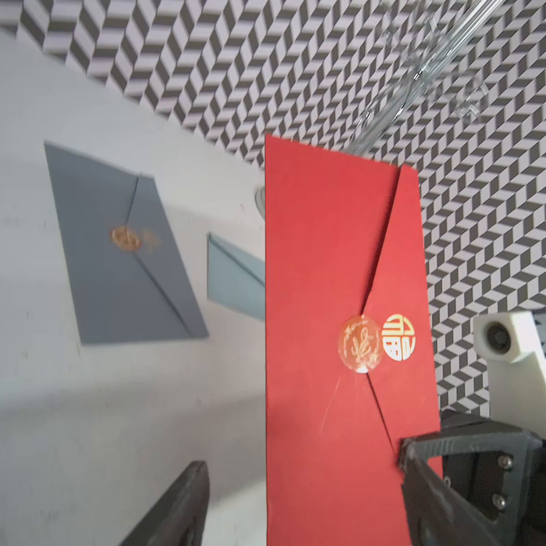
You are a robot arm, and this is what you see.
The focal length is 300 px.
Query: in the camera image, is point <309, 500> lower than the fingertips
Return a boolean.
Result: True.
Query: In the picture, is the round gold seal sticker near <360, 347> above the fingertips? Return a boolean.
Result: True.
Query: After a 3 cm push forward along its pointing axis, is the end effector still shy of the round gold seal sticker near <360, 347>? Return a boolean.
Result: true
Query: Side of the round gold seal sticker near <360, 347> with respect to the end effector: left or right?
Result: Right, judging by the image.
